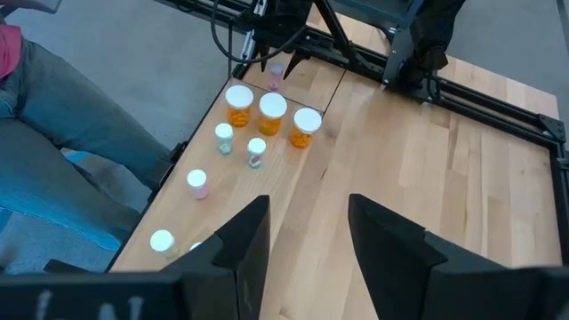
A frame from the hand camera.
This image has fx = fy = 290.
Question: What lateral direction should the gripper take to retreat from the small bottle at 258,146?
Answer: Right

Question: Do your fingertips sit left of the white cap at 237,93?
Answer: No

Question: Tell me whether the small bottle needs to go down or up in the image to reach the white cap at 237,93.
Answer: Up

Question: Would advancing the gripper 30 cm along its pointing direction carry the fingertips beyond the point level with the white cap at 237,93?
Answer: No

